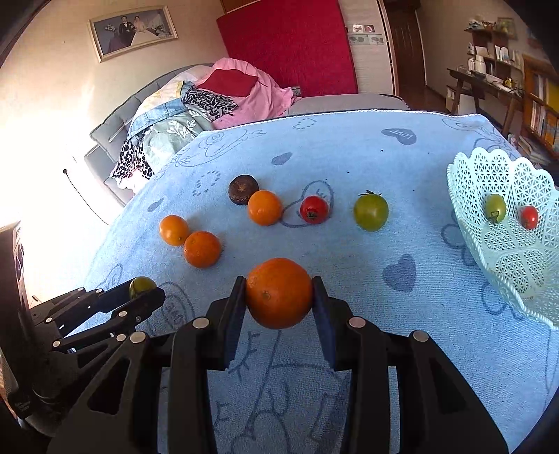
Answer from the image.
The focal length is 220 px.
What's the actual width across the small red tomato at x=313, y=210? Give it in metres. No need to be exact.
about 0.03 m

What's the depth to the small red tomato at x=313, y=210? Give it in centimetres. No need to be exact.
about 21 cm

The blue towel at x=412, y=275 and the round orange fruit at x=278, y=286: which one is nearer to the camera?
the round orange fruit

